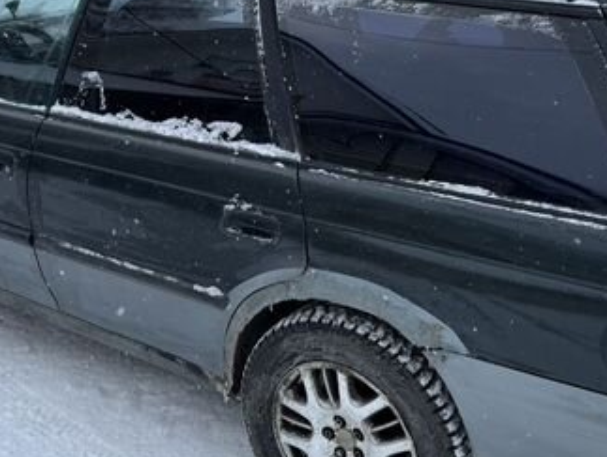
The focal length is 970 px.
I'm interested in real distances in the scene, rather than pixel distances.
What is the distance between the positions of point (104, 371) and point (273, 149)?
1.50m

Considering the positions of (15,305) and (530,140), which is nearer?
(530,140)

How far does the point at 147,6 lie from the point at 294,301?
1.08 m

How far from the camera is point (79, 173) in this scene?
3176 millimetres

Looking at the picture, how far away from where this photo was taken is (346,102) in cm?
265

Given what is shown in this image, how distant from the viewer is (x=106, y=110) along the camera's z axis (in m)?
3.16

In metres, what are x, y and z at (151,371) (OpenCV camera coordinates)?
(-0.60, 0.57, 3.84)

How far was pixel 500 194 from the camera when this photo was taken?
2.39 m

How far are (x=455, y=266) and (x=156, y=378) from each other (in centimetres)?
173

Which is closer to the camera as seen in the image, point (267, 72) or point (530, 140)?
point (530, 140)

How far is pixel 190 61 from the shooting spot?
2.99m

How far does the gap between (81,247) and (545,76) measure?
5.47 ft

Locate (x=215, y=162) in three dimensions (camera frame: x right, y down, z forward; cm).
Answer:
(-26, -19, 286)

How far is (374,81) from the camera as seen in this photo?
2.61m

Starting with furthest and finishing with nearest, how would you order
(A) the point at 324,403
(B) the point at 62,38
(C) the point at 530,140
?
(B) the point at 62,38 → (A) the point at 324,403 → (C) the point at 530,140

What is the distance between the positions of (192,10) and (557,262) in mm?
1403

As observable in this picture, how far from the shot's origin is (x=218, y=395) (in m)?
3.69

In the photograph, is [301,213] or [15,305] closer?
[301,213]

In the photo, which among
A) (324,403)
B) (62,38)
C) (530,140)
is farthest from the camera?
(62,38)

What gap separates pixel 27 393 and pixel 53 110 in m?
1.11

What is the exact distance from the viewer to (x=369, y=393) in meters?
2.72

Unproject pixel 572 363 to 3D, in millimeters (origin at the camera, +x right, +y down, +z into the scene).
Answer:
(643, 324, 2327)

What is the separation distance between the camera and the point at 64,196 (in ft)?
10.6
